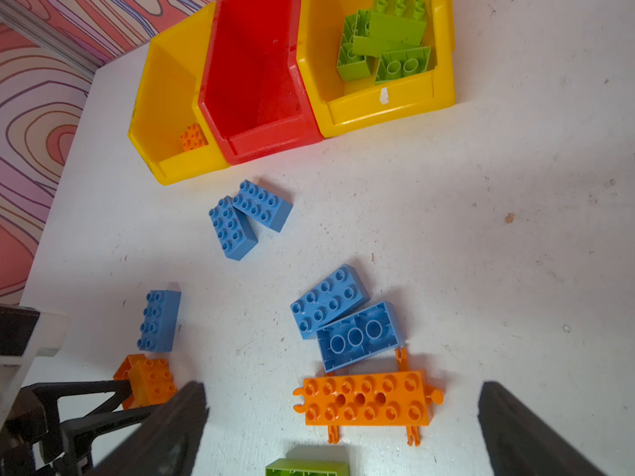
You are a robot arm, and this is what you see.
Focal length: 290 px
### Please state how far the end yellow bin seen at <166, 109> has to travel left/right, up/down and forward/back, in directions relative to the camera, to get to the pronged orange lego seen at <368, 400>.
right 0.256 meters, then down 0.268 meters, then back 0.182 meters

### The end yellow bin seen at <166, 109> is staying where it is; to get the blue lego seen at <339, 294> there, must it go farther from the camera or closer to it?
farther

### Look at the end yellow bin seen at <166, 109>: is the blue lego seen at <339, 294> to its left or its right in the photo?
right

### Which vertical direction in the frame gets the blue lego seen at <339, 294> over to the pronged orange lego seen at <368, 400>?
down

